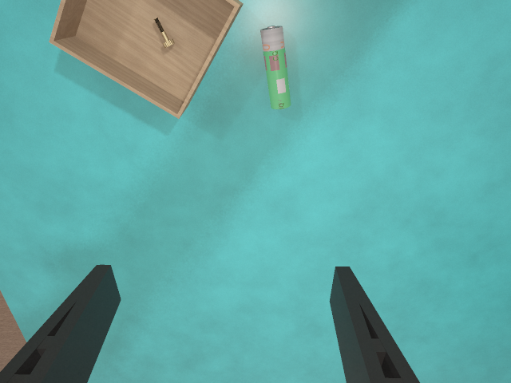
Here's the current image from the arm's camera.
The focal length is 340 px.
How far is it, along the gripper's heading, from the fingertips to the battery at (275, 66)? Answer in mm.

Roughly 220 millimetres.

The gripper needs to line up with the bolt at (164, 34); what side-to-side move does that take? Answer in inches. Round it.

From here, 3 inches to the left.

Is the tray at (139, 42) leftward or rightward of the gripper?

Going by the photo, left.

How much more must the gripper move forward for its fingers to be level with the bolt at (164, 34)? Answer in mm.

Still 232 millimetres.

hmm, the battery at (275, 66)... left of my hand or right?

Right, I think.

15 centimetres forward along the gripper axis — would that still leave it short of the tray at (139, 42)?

yes

